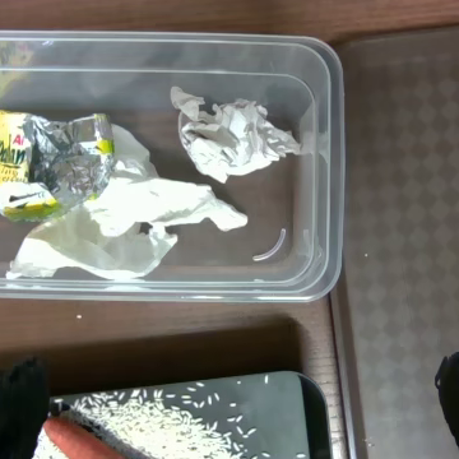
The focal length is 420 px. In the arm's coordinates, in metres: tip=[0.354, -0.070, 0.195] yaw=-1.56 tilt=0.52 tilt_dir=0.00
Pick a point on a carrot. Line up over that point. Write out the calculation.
Carrot: at (63, 432)
Going straight down, the gripper lands at: (237, 294)
Error right in the picture ≈ -0.118 m
Error up in the picture ≈ -0.094 m
Picture right, in the arm's axes = (cos(yaw), sin(yaw)) = (cos(-1.56), sin(-1.56)) = (0.011, -1.000)
Picture up, in the arm's axes = (-sin(yaw), cos(yaw)) = (1.000, 0.011)
Move = error right × picture right + error up × picture up = -0.118 × (0.011, -1.000) + (-0.094) × (1.000, 0.011) = (-0.095, 0.117) m
New position = tip + move = (0.354, -0.070) + (-0.095, 0.117) = (0.259, 0.047) m
Distance to move = √((-0.095)² + 0.117²) = 0.151 m
Already lined up (within 0.02 m)? 0.151 ≥ 0.02, so no
